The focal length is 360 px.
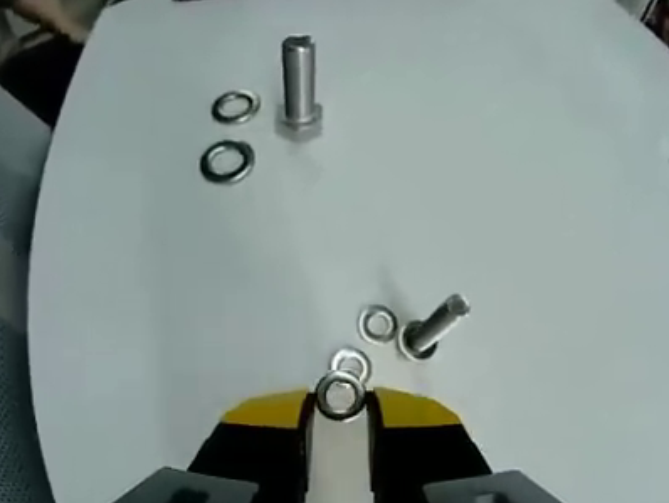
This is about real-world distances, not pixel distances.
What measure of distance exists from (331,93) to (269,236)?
0.126 m

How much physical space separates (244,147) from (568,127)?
0.269 meters

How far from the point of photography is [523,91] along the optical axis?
265 millimetres

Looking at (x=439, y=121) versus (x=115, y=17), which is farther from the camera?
(x=115, y=17)

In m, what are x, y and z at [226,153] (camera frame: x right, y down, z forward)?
(-0.069, -0.062, 0.214)

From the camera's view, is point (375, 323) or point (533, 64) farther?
point (533, 64)

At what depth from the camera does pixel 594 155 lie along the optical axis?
0.236 m

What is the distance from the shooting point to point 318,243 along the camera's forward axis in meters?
0.189

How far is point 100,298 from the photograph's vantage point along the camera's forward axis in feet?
0.549

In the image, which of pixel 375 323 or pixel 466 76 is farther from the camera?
pixel 466 76

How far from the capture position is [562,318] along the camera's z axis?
173mm

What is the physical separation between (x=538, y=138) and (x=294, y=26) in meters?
0.244

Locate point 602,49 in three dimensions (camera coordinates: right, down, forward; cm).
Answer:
(40.3, -29.3, 35.0)

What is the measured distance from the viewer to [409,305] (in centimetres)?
17.6

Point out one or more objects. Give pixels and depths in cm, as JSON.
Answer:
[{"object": "small shiny steel washer", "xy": [342, 397], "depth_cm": 12.3}]

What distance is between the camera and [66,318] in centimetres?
16.0

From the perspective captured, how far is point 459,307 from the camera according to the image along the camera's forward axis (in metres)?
0.112

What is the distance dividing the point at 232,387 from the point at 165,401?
36mm
